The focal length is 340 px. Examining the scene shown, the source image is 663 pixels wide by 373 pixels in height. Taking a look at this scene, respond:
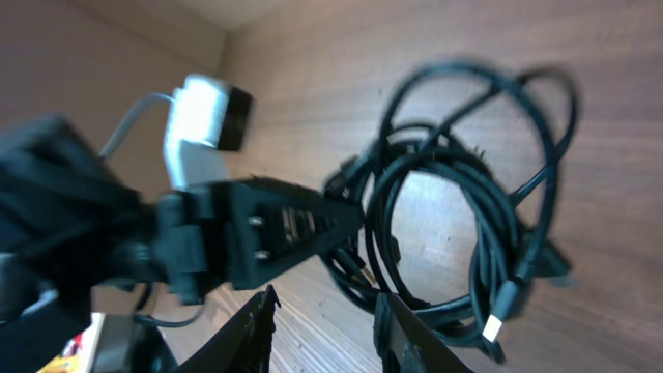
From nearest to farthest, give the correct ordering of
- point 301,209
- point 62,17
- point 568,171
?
point 301,209 → point 568,171 → point 62,17

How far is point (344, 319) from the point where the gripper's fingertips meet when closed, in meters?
0.34

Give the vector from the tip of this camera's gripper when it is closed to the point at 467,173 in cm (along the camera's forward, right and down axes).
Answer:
(7.2, 7.0, -4.1)

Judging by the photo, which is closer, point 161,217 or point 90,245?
point 161,217

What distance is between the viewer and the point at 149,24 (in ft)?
2.56

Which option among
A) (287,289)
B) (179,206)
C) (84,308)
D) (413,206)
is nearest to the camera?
(179,206)

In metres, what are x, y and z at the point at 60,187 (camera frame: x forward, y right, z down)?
(0.194, -0.156, 0.001)

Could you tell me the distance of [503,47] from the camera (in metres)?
0.33

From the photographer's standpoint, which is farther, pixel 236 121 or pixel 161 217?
pixel 236 121

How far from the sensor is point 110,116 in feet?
2.51

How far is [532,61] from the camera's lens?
1.014 feet

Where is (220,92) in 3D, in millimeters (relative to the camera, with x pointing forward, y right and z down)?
(199, -64, -55)

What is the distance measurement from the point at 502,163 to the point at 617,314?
141 mm

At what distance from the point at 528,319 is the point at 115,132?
86.0 cm

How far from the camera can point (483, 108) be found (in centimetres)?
33.5

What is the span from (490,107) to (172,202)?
300 millimetres

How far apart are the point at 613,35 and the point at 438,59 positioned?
15.9 cm

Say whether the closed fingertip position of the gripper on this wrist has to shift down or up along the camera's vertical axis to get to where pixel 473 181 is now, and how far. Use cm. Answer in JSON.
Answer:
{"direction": "up", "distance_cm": 3.7}

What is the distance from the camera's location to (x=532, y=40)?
0.31 metres

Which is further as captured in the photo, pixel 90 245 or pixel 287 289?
pixel 287 289

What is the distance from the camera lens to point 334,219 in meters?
0.20

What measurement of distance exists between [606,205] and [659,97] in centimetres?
8.4

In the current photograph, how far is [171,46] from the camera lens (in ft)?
2.67

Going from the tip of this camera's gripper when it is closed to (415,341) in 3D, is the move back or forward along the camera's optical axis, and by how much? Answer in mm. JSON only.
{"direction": "back", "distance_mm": 30}

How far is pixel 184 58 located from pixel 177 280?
0.80m

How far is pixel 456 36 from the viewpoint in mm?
375

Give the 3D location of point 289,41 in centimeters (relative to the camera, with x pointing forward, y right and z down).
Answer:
(64.7, -7.4, -27.8)
